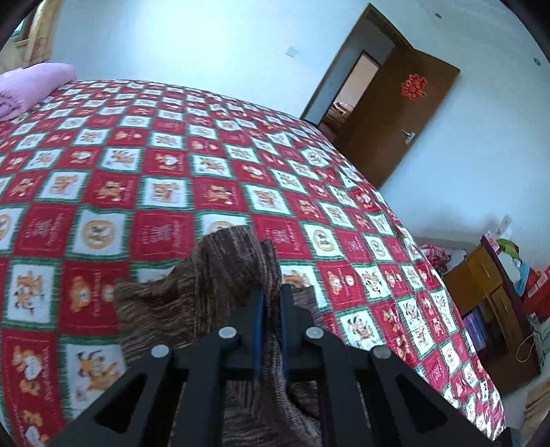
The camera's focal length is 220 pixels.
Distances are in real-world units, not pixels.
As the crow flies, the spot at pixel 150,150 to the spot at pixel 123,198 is 6 inches.
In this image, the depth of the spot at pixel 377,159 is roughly 87 inches.
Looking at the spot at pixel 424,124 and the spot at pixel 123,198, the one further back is the spot at pixel 424,124.
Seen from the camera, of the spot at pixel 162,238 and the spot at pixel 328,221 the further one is the spot at pixel 328,221.
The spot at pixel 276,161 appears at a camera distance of 23 inches.
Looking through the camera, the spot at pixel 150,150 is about 16 inches away.
